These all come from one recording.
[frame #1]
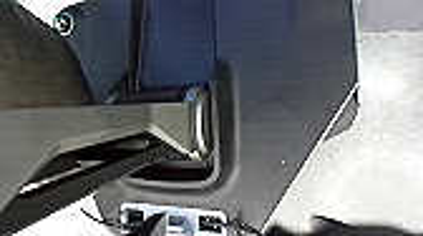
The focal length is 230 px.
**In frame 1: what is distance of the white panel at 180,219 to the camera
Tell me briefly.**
Depth: 414 millimetres.

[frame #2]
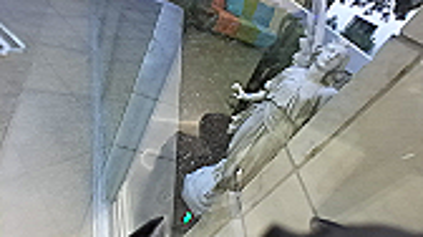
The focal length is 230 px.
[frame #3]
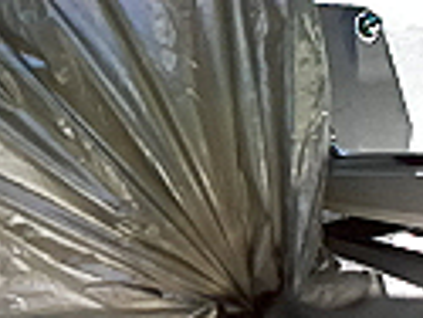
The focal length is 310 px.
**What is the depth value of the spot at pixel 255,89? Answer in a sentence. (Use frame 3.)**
I'd estimate 144 millimetres.

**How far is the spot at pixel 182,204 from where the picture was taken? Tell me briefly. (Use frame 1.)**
About 425 millimetres from the camera.

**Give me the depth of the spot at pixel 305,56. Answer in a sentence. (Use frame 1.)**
It's about 371 millimetres away.

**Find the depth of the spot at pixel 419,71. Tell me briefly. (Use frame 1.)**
About 558 millimetres from the camera.

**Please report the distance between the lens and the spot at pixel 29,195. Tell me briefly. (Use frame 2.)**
Depth: 1481 millimetres.

